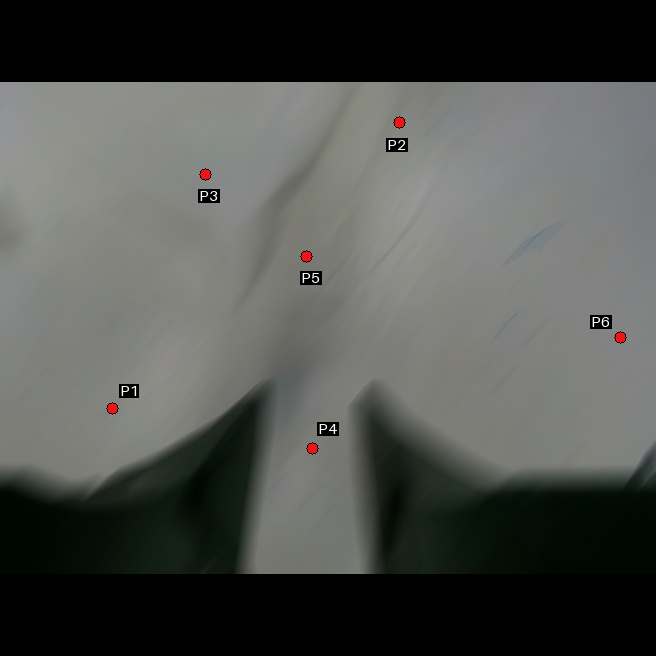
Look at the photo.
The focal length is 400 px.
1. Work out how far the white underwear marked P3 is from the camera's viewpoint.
0.174 m
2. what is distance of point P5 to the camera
0.187 m
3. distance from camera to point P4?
0.206 m
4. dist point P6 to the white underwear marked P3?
0.234 m
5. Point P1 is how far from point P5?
0.117 m
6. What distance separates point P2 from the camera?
0.181 m
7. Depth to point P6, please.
0.222 m
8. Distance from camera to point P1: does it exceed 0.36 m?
No
